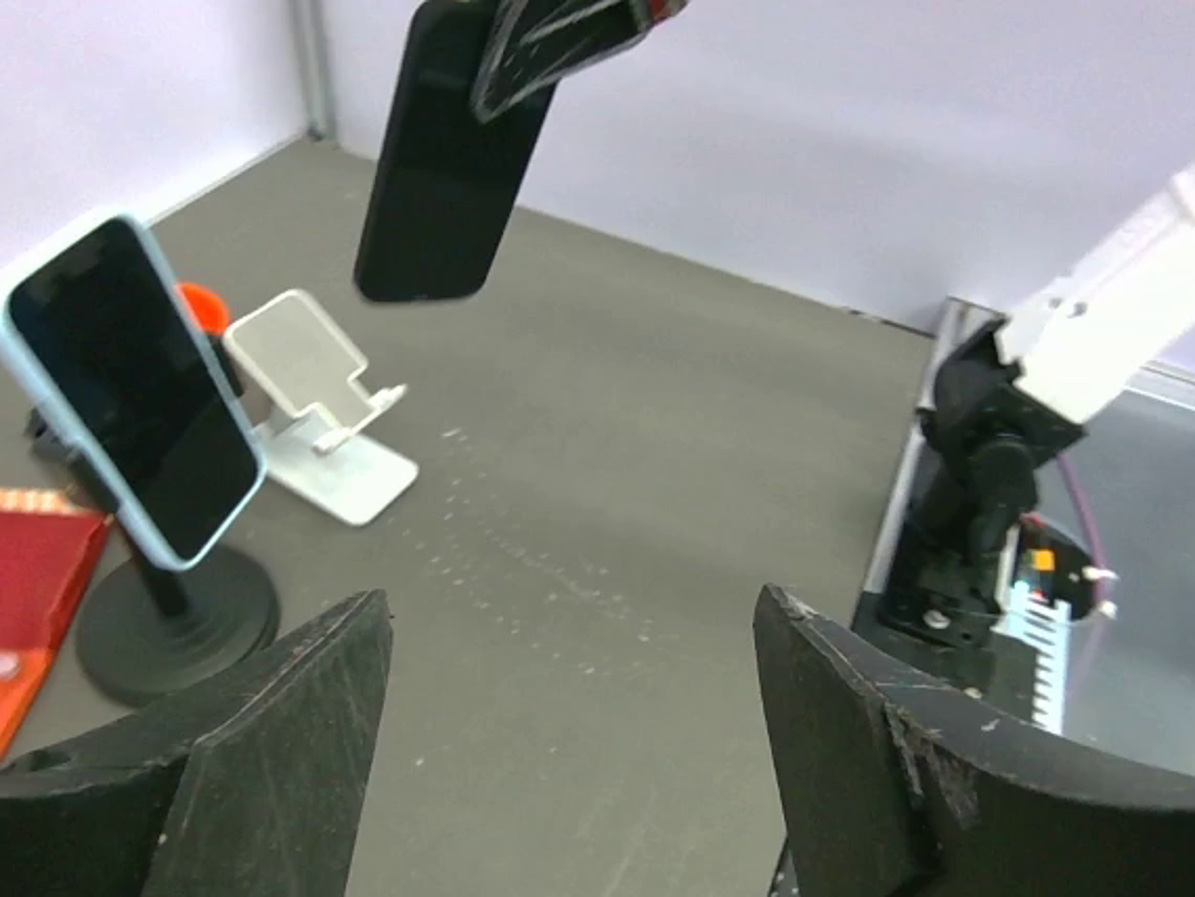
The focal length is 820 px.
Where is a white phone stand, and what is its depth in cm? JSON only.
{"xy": [298, 357], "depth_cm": 50.8}
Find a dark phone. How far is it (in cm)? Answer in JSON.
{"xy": [449, 168], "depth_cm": 37.6}
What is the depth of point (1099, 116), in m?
0.64
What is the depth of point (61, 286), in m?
0.30
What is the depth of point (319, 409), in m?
0.50
